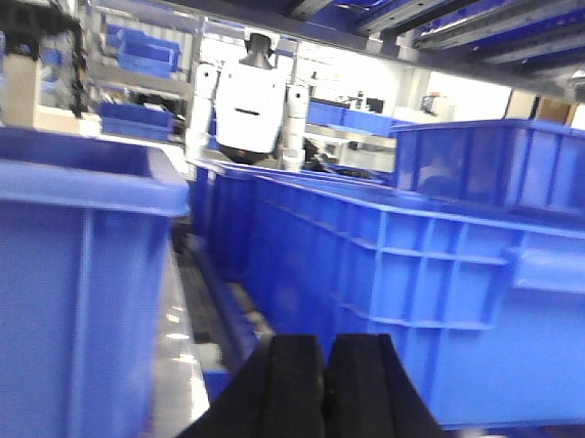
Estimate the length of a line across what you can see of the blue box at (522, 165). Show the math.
True size ~ 15.3 cm
Edge pixels: (518, 205), (527, 119)
Apparent size = sqrt((527 - 518)**2 + (205 - 119)**2) = 86 px
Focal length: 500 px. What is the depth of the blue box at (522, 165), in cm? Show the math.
Distance = focal length * true size / apparent size = 500 * 15.3 / 86 = 89.0 cm
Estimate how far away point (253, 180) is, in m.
0.686
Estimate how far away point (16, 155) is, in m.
0.572
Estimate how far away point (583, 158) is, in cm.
87.7
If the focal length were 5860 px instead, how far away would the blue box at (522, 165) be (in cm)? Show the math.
Distance = focal length * true size / apparent size = 5860 * 15.3 / 86 = 1042.5 cm
